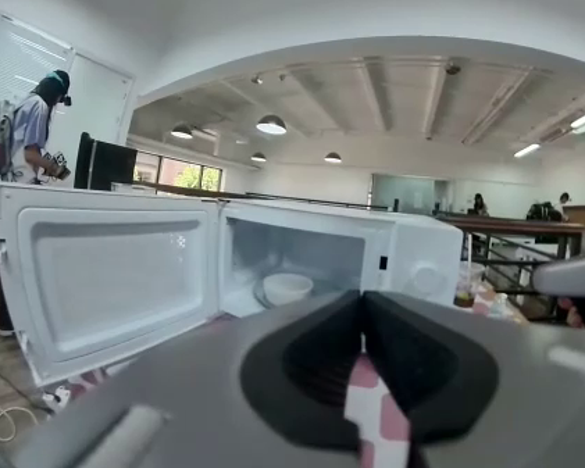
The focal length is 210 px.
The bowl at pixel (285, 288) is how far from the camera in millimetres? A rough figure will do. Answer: 446 mm
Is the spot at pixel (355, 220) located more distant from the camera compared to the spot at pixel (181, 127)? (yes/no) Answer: no
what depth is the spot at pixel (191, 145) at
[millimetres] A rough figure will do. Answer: 5188 mm
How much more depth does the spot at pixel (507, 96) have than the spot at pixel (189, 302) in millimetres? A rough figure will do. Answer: 1389 mm
